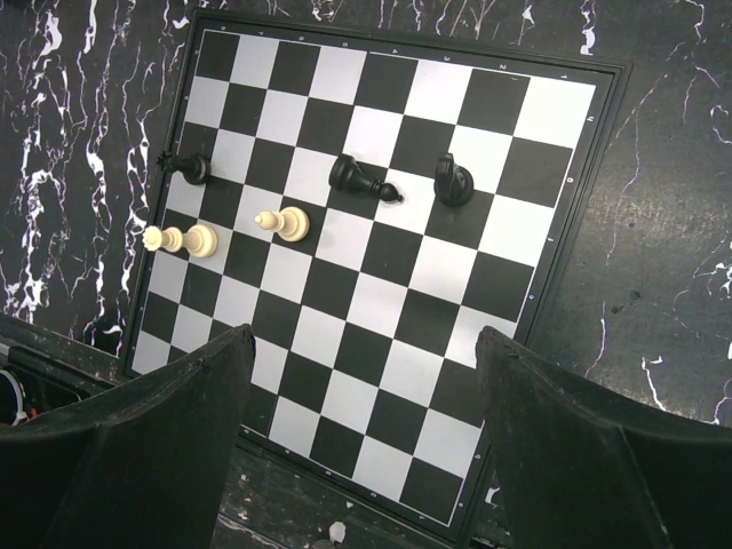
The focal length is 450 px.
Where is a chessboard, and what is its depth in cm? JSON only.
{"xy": [367, 311], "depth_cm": 30.4}
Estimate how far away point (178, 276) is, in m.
0.362
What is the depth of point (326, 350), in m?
0.317
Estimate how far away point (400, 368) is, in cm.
29.8
